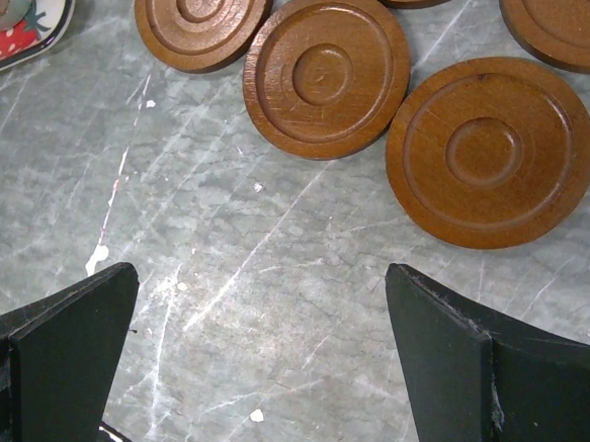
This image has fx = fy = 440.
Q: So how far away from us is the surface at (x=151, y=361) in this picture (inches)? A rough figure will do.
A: That's 13 in.
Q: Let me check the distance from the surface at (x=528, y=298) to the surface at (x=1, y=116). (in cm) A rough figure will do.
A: Looks like 44 cm.
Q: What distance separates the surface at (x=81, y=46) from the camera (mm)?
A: It's roughly 354 mm from the lens.
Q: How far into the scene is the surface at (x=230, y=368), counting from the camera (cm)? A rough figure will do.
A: The depth is 31 cm.
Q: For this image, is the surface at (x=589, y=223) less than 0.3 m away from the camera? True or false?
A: true
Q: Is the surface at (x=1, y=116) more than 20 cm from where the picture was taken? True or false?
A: true
